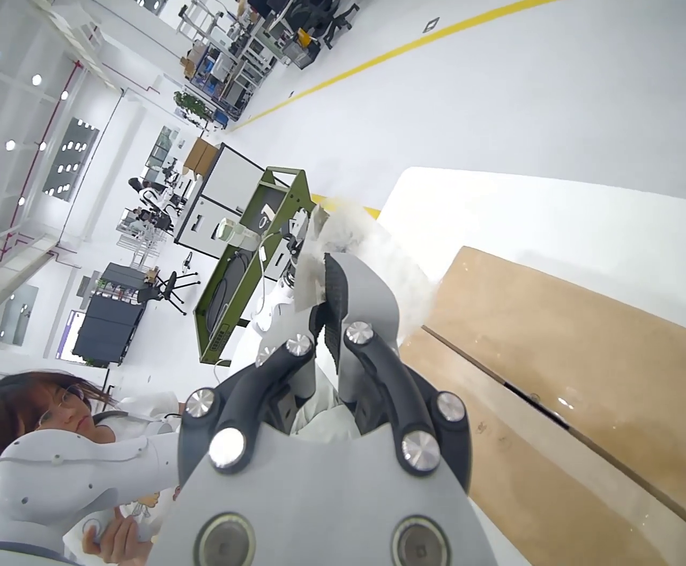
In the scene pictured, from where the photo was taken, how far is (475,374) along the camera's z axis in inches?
10.89

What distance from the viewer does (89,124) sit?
5.002 meters

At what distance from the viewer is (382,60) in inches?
88.40

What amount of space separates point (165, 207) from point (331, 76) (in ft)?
10.062

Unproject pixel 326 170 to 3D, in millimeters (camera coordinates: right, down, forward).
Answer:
(-69, -923, 2297)

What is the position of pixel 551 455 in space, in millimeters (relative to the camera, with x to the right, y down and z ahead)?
(199, 167, 210)

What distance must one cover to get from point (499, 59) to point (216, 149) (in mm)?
1756

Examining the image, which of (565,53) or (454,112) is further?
(454,112)

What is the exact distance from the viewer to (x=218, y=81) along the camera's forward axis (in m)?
5.020

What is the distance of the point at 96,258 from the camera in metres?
5.297

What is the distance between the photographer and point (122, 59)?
4.730 m

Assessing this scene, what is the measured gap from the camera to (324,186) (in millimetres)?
2224

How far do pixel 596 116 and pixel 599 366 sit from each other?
1.273 m

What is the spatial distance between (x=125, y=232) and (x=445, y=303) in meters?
6.716

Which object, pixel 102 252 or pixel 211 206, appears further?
pixel 102 252

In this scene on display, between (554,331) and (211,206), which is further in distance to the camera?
(211,206)

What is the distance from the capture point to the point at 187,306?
369.8 centimetres

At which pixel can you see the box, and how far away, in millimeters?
[536,349], 241 millimeters
